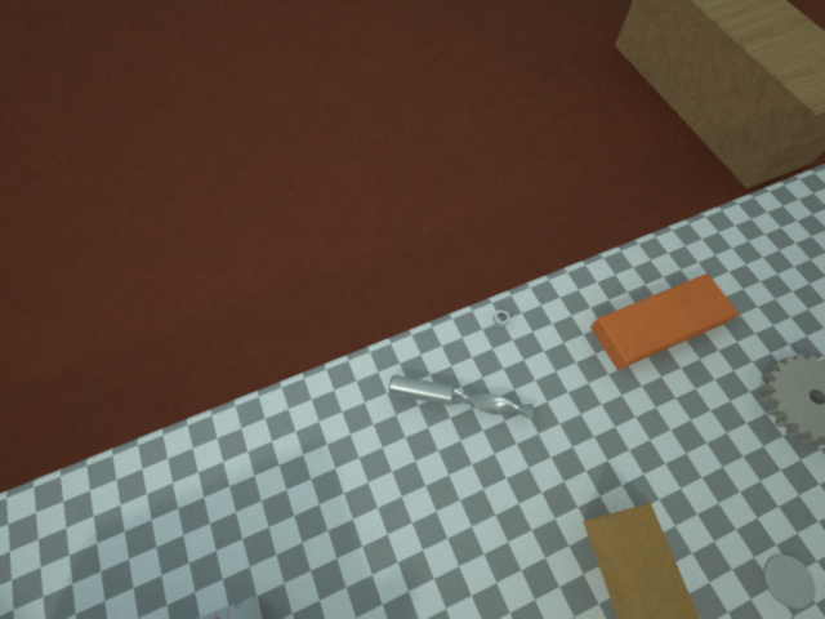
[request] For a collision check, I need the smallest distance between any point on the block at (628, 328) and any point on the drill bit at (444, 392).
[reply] Roughly 6.0 cm
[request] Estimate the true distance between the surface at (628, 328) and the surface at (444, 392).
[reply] Roughly 12.0 cm
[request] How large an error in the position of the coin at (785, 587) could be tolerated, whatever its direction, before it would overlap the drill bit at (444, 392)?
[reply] Roughly 13.8 cm
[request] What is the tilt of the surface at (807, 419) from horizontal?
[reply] Roughly 0°
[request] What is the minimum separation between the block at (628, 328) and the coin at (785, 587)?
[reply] Roughly 11.9 cm
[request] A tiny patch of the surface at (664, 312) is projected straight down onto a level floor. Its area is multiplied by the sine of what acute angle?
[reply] Roughly 90°
